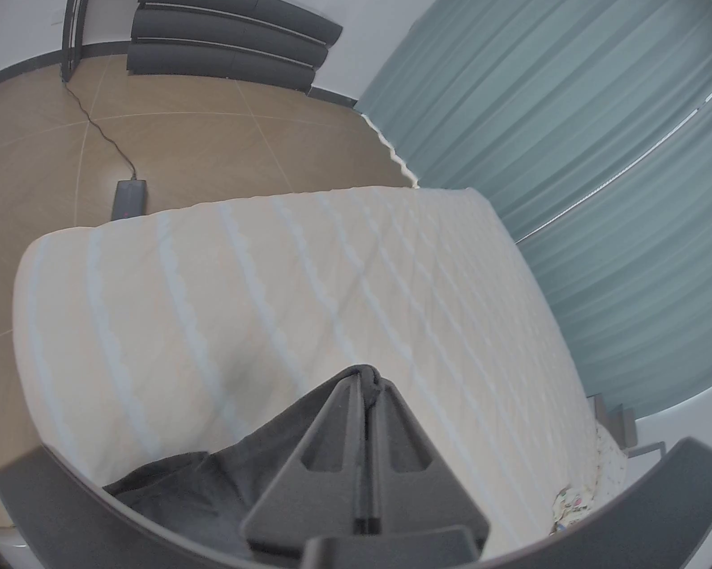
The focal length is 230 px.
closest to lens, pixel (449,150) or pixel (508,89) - pixel (508,89)
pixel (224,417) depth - 17.8 cm
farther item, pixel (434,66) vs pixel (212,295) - pixel (434,66)
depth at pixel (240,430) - 18.1 cm
